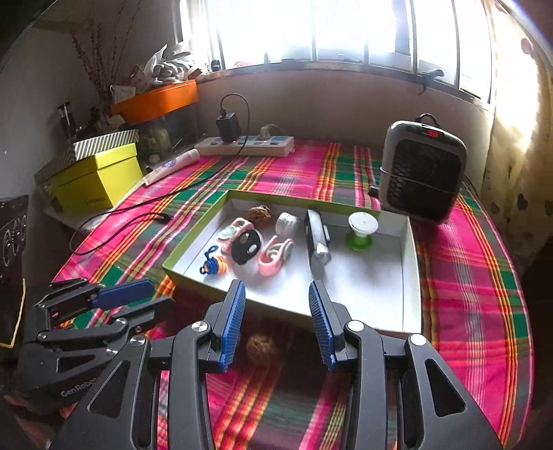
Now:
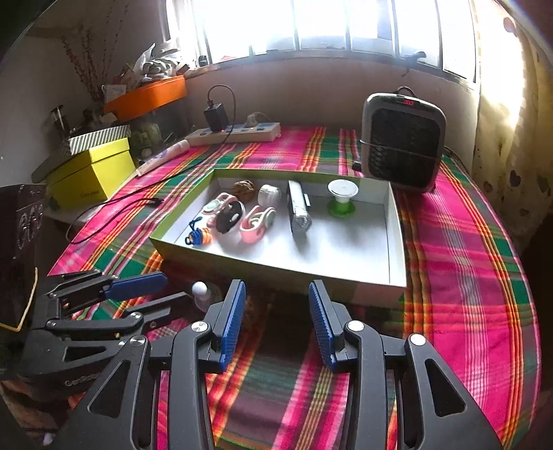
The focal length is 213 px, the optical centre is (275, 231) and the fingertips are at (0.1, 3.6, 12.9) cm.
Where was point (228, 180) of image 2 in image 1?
[243, 202]
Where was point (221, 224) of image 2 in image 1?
[237, 254]
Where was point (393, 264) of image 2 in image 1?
[407, 304]
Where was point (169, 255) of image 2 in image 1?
[183, 285]
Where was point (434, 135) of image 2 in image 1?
[455, 168]
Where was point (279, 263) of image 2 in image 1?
[299, 305]
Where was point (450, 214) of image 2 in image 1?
[462, 247]
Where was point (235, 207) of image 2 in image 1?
[253, 237]
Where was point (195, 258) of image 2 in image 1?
[212, 291]
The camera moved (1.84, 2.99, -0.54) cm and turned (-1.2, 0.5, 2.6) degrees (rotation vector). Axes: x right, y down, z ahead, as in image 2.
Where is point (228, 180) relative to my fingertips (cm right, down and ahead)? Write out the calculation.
Same point in image 1: (243, 202)
Lens distortion: too large to triangulate
Depth by eye ~ 29.6 cm
Right of the camera ~ -6.8 cm
Down from the camera ~ -7.5 cm
Offset = (right, down, depth) - fingertips = (-6.8, -7.5, 29.6) - (0.1, 3.6, 12.9) = (-6.9, -11.1, 16.7) cm
Between the fingers? no
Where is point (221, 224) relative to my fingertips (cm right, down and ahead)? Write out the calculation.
Same point in image 1: (237, 254)
Lens distortion: small
Corrected for the turn = (237, 254) rotated by (1.2, -0.5, -2.6) degrees = (236, 251)
Parallax in y = 251 - 224 = 27 px
Pixels from centre = 251 - 231 = 20 px
Depth = (focal length * move down - pixels from centre * move ahead) / parallax = (213 * 2.99 - 20 * (-0.54)) / 27 = (636.87 - (-10.8)) / 27 = 647.67 / 27 = 24.0 cm
Right of the camera = (x - centre x) * depth / focal length = (221 - 275) * 24.0 / 213 = -6.1 cm
Down from the camera = (y - centre y) * depth / focal length = (224 - 231) * 24.0 / 213 = -0.8 cm
Offset = (right, down, depth) - fingertips = (-6.1, -0.8, 24.0) - (0.1, 3.6, 12.9) = (-6.2, -4.4, 11.1) cm
Between the fingers? no
